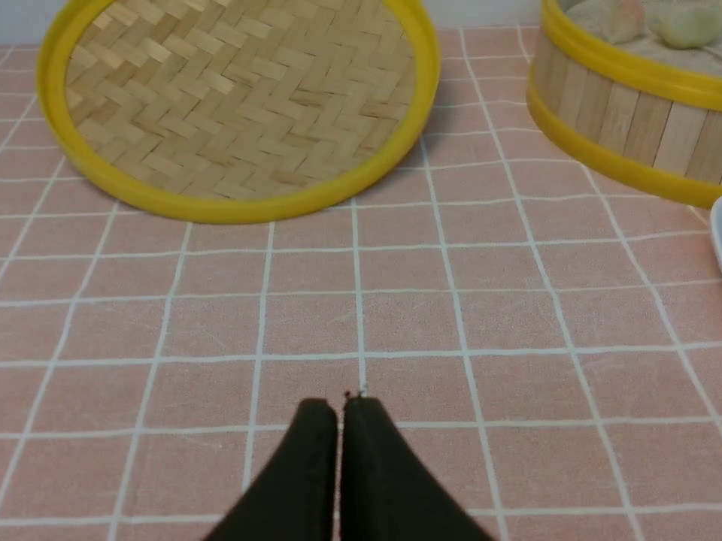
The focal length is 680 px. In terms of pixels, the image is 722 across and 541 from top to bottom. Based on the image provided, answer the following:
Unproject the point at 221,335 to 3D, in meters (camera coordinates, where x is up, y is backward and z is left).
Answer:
(-0.031, -0.323, 0.067)

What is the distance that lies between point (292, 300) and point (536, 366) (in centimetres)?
12.1

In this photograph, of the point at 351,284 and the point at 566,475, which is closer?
the point at 566,475

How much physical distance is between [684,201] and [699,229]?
25mm

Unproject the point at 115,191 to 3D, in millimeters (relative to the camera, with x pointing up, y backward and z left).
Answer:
(47, -396, 145)

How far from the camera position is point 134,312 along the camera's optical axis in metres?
0.33

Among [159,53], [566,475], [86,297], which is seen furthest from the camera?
[159,53]

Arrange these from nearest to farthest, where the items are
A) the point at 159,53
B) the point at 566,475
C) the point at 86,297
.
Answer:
1. the point at 566,475
2. the point at 86,297
3. the point at 159,53

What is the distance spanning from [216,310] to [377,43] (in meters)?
0.25

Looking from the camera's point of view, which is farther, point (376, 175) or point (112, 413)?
point (376, 175)

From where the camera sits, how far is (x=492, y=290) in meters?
0.35

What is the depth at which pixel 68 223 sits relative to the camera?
388 mm

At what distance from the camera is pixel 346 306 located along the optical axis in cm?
33.9

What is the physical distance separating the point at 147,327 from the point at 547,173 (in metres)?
0.26

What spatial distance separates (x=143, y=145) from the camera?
1.375ft

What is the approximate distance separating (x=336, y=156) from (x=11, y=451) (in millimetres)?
247

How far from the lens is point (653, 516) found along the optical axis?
257 millimetres

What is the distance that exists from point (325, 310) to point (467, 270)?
0.08m

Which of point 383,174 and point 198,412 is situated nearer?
point 198,412

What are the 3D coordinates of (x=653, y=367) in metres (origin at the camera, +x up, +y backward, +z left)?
(-0.043, -0.313, -0.131)

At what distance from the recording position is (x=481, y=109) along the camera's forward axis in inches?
19.41

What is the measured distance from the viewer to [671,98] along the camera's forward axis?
37.9 cm

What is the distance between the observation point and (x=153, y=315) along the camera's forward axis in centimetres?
33.2
